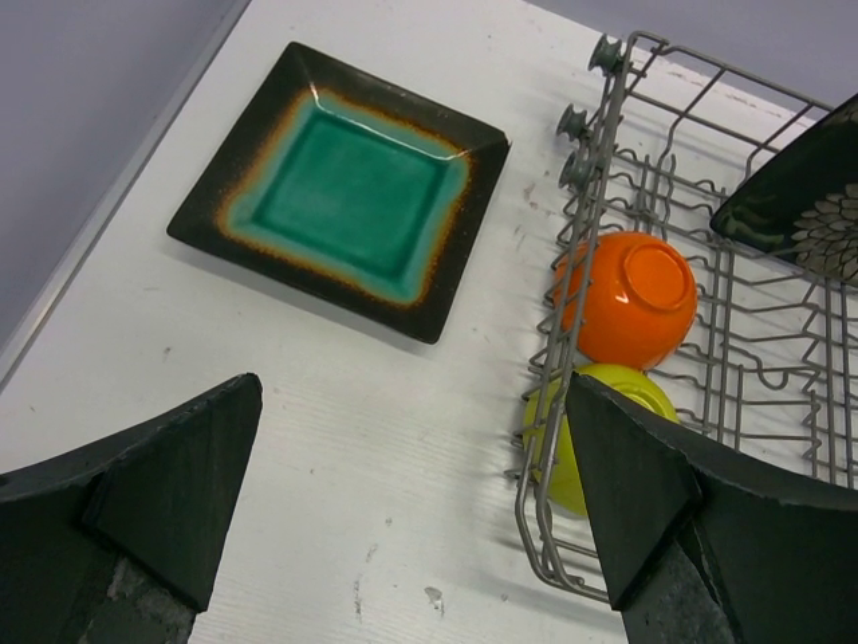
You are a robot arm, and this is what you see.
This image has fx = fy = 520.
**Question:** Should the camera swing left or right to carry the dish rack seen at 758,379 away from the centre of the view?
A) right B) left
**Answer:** B) left

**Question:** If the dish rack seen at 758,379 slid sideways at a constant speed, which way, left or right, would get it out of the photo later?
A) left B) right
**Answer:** A) left

